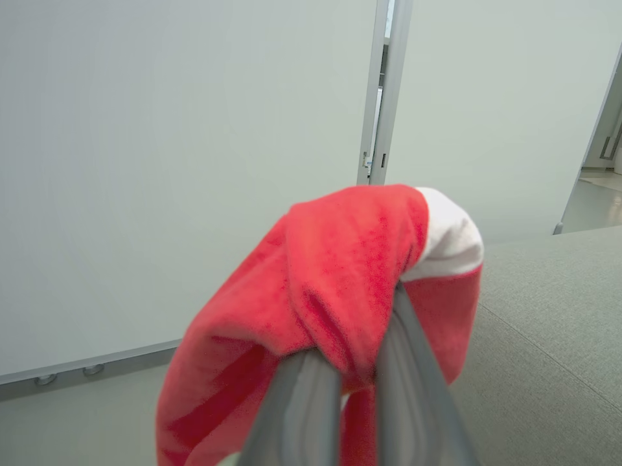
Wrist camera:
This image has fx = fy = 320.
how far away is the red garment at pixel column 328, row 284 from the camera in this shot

Looks like 0.069m.

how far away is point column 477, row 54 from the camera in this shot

Looks like 0.777m.

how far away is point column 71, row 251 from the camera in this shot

Looks like 0.623m.

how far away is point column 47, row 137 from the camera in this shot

Looks like 0.551m.

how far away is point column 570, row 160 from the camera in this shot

Looks like 1.094m.

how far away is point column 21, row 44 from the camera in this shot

Looks like 0.497m.

